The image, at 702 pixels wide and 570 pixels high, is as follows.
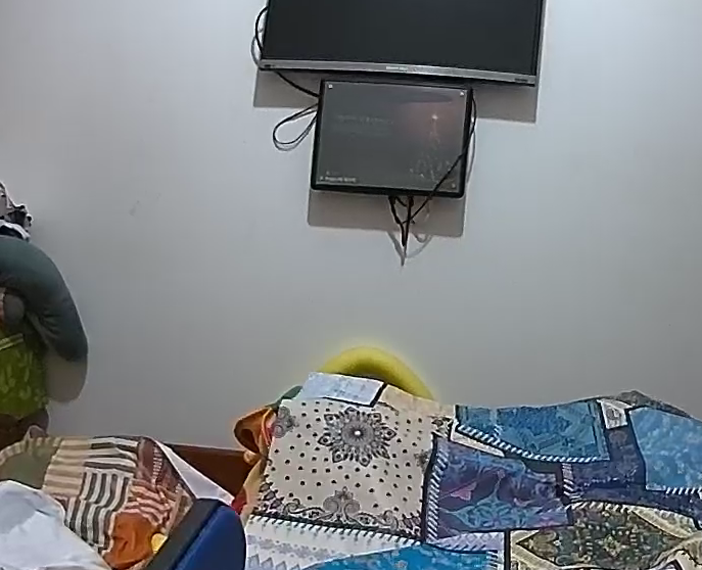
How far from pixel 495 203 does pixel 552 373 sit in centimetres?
49.6

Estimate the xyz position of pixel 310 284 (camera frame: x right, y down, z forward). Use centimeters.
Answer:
(-11.2, -0.2, 170.8)

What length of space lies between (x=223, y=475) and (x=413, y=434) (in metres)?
0.448

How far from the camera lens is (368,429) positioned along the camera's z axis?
33.50 inches

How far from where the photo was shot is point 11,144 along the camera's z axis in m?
1.758

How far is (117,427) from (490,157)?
1.352m

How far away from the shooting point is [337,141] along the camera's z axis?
1.583 m

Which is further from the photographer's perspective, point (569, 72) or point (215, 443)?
point (215, 443)

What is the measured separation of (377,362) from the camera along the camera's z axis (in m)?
1.697

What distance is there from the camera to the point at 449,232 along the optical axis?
1651 mm

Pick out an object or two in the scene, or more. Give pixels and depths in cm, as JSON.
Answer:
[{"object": "television", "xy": [402, 2], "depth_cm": 153.0}]

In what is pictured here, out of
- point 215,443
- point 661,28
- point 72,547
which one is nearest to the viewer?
point 72,547

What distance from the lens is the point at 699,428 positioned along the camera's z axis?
89.1 cm

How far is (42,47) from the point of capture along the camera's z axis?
1.722 metres

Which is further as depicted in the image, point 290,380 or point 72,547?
point 290,380

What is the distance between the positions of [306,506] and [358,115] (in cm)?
107.0

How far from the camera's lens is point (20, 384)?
1.621 metres

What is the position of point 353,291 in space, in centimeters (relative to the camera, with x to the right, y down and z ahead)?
(0.5, 1.7, 169.9)
